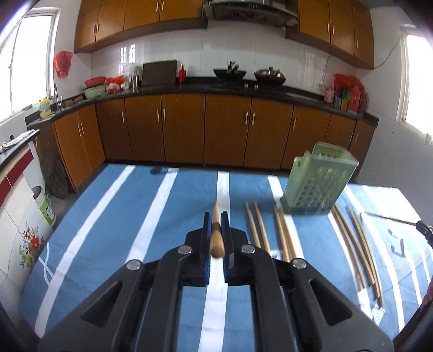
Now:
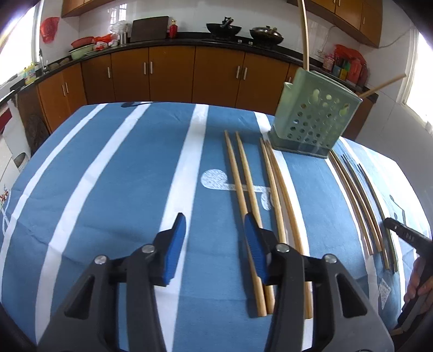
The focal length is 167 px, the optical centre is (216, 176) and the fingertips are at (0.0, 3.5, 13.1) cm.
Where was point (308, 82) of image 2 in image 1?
[312, 164]
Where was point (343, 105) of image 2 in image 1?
[341, 172]
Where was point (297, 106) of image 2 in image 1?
[304, 182]
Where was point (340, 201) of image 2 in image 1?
[338, 250]
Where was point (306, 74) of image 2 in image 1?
[311, 159]
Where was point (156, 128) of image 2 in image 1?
[187, 201]
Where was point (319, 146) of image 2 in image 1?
[322, 206]
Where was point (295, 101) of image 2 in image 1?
[302, 178]
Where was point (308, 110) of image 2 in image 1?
[313, 183]
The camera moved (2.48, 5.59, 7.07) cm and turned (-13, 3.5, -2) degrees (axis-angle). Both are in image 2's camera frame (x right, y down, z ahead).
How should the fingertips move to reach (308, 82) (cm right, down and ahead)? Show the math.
Same point in image 1: (312, 164)
Lens distortion: too large to triangulate
Estimated depth ≈ 17.3 cm
Right of the camera ≈ 12.4 cm
Down from the camera ≈ -12.7 cm
Offset = (right, down, depth) - fingertips = (12.4, -12.7, 17.3) - (0.0, 3.5, 13.1) = (12.4, -16.2, 4.2) cm
Between the fingers? no
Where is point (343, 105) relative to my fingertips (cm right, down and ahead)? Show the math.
Same point in image 1: (341, 172)
Lens distortion: too large to triangulate
Estimated depth ≈ 18.9 cm
Right of the camera ≈ 20.2 cm
Down from the camera ≈ -11.4 cm
Offset = (right, down, depth) - fingertips = (20.2, -11.4, 18.9) - (0.0, 3.5, 13.1) = (20.2, -14.9, 5.8) cm
Between the fingers? no
